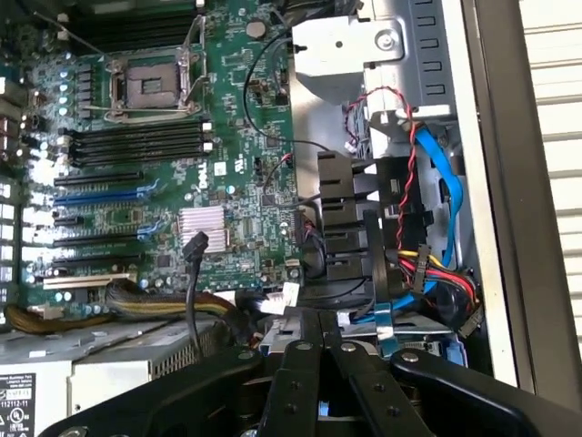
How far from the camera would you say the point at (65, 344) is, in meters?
roughly 0.247 m
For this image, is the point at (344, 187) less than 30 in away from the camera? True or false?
true
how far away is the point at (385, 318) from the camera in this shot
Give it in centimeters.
roughly 16.9 cm
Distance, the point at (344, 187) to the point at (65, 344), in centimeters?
roughly 22.9 cm
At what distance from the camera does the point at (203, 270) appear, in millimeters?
roughly 351 mm
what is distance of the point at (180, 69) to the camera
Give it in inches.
roughly 14.8 in
